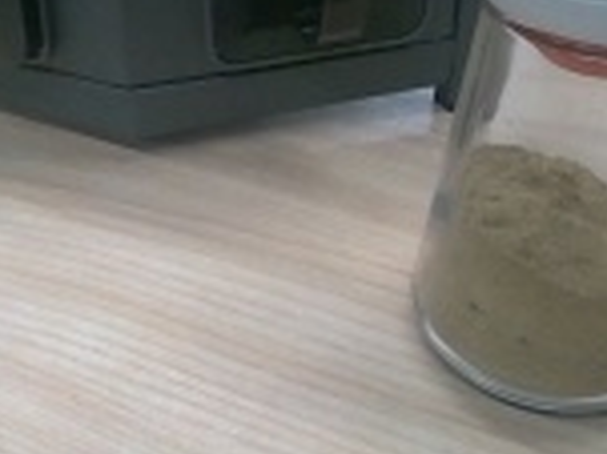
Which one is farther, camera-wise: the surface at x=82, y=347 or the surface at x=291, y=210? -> Farther: the surface at x=291, y=210
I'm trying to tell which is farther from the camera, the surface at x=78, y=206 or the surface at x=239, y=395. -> The surface at x=78, y=206 is further.
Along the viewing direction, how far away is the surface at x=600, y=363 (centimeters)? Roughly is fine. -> The camera is 25 cm from the surface at x=600, y=363.
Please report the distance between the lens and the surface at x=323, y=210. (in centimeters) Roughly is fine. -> Depth: 35 cm.
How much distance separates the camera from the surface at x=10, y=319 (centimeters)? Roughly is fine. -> It's roughly 29 cm from the lens.
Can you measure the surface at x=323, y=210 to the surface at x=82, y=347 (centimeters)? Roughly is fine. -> My estimate is 11 cm.
